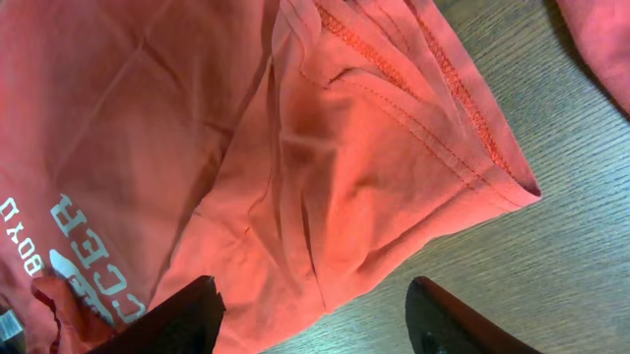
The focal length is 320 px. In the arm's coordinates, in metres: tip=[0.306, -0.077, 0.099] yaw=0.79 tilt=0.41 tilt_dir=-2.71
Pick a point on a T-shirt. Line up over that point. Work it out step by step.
T-shirt: pixel (252, 143)
Going straight down, the gripper lands at: (372, 200)
Gap right in the picture ~ -0.078 m
Gap up in the picture ~ 0.024 m
Picture right, in the arm's axes = (cos(yaw), sin(yaw)) = (cos(0.79), sin(0.79)) = (0.704, 0.710)
Picture up, in the arm's axes = (-sin(yaw), cos(yaw)) = (-0.710, 0.704)
Move = gap right * picture right + gap up * picture up = -0.078 * (0.704, 0.710) + 0.024 * (-0.710, 0.704) = (-0.072, -0.038) m
New position = tip + move = (0.306, -0.077) + (-0.072, -0.038) = (0.234, -0.115) m
Distance to move = sqrt((-0.072)**2 + (-0.038)**2) = 0.081 m
Lined up to begin with (within 0.02 m)? 0.081 >= 0.02, so no
